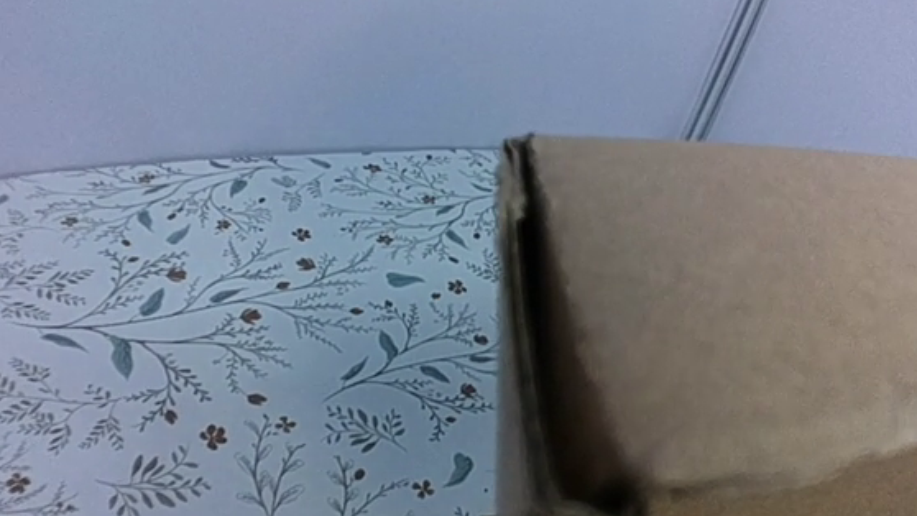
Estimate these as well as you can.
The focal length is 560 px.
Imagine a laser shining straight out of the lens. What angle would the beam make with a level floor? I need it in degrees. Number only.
36

